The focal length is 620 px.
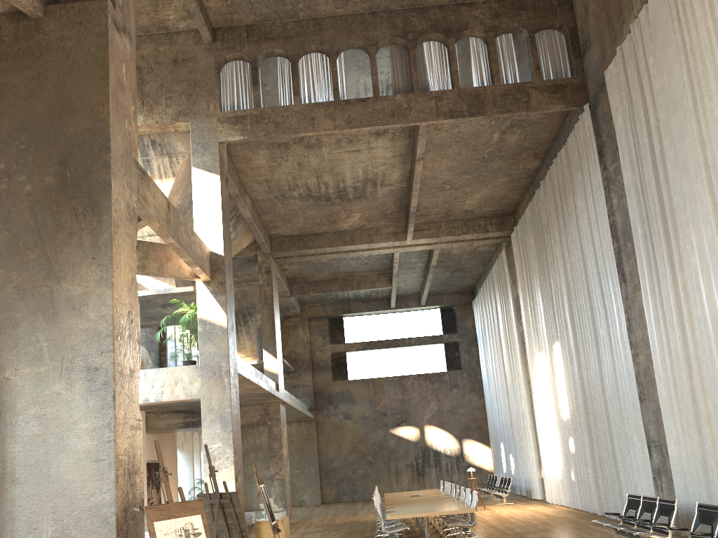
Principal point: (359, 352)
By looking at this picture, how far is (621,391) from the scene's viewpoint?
40.4ft

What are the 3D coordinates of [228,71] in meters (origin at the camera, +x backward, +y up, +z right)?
(-13.91, 6.34, -2.95)

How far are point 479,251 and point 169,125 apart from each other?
13.6 meters

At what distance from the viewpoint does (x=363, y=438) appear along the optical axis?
28.7 m

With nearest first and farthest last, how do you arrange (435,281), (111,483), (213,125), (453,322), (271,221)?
(111,483) → (213,125) → (271,221) → (435,281) → (453,322)

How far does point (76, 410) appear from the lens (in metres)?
5.41

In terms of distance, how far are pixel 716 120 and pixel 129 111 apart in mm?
7538

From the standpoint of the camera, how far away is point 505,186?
1815 cm

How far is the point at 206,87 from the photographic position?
13.5 meters

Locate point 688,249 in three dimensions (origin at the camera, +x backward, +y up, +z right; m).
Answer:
(-9.40, 1.57, 5.02)

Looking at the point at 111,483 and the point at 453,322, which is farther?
the point at 453,322

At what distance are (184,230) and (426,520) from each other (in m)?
7.17

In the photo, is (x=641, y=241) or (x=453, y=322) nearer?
(x=641, y=241)

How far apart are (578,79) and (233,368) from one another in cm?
958

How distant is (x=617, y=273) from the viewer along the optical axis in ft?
39.8

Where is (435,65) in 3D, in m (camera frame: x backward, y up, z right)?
(-13.78, 6.42, 1.70)

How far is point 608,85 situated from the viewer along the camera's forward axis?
11647 mm

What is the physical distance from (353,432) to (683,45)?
22.0 metres

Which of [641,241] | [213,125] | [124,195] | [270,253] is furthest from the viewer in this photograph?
[270,253]

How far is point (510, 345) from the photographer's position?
71.7 ft

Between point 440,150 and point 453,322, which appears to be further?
point 453,322

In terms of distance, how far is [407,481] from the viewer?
28296 mm

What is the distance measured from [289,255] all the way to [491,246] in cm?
779
